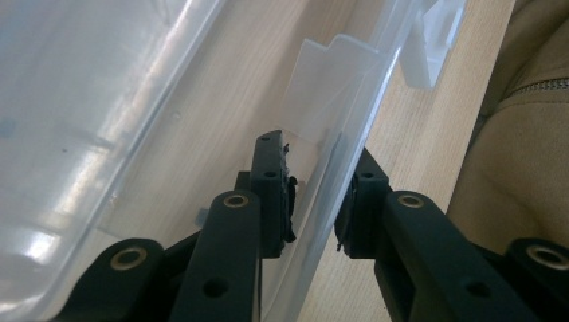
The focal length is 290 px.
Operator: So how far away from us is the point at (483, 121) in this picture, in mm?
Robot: 196
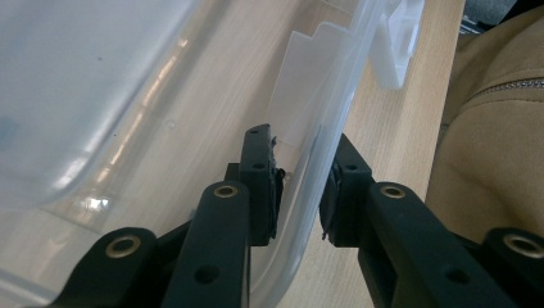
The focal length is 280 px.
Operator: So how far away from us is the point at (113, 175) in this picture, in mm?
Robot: 158
